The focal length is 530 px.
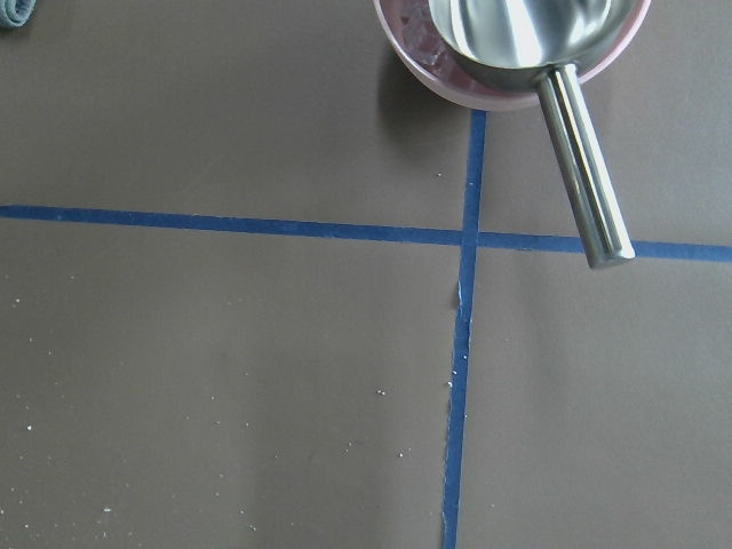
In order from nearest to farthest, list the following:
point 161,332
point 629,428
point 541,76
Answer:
point 541,76, point 629,428, point 161,332

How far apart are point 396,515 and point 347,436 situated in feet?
0.193

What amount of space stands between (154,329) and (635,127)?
0.345 m

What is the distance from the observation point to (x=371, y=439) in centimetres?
34.5

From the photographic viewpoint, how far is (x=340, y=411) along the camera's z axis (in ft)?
1.144

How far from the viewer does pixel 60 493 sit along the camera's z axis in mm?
366

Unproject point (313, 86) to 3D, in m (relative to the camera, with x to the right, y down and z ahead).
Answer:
(-0.037, -0.127, 0.361)

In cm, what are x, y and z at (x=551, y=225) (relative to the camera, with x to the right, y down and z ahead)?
(11.8, -3.0, 34.0)

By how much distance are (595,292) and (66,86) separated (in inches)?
15.46

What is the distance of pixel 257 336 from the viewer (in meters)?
0.357

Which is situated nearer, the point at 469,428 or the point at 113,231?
the point at 469,428

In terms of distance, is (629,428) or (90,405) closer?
(629,428)

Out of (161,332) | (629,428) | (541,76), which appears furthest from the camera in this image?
(161,332)

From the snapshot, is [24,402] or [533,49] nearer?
[533,49]

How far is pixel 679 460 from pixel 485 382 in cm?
12.6

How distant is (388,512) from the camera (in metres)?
0.342

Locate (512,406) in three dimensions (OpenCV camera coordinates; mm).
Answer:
(93, 85, 337)

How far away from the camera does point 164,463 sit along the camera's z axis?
35.9cm

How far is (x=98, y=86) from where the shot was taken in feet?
1.240

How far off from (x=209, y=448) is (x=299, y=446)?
0.061 meters

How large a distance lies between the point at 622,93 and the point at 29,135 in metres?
0.412

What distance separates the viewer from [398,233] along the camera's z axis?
0.350 metres

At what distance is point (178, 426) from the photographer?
36.0 centimetres
